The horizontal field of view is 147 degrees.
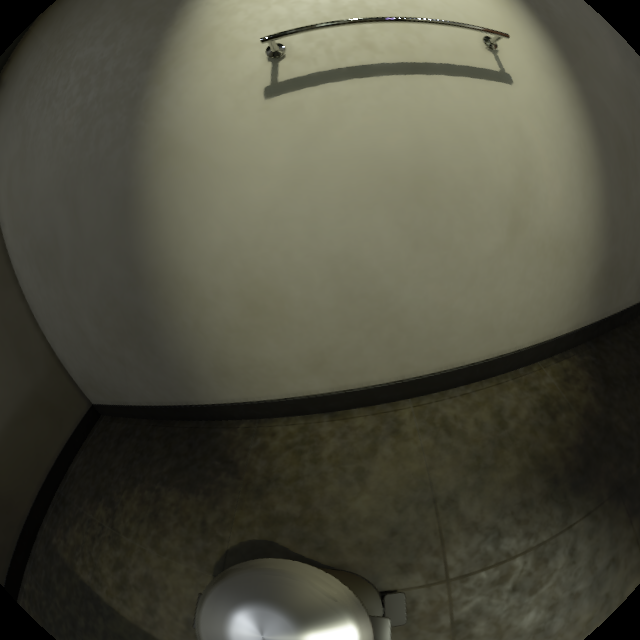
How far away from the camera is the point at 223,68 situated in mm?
349

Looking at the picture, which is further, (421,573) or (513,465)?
(513,465)

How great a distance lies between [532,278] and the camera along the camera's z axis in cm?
59.0

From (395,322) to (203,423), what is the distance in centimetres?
91.2

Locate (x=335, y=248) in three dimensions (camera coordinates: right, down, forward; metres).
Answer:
(0.038, -0.175, 0.595)

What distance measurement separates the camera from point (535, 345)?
712 millimetres

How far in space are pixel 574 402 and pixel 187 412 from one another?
1.585 metres

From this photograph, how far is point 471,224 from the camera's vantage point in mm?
535

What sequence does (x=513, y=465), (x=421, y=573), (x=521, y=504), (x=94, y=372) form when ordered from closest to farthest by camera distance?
1. (x=421, y=573)
2. (x=521, y=504)
3. (x=513, y=465)
4. (x=94, y=372)

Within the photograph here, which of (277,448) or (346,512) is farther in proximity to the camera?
(277,448)

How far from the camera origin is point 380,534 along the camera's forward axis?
0.468 meters

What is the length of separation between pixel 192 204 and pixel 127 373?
0.849m

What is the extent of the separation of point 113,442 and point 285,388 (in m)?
1.102

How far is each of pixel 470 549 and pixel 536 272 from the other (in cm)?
82.1

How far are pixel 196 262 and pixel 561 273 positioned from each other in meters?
1.181

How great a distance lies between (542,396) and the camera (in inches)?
24.52

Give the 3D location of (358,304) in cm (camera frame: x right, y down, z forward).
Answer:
(10.4, -4.2, 67.1)

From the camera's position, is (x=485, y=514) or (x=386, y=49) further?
(x=485, y=514)

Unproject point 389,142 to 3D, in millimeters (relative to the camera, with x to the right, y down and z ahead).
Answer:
(158, -404, 453)

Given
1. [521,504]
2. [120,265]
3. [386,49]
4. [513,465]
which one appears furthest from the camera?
[120,265]

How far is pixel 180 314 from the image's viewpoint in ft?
2.334

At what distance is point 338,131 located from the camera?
17.62 inches

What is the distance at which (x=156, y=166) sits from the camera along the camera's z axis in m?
0.477
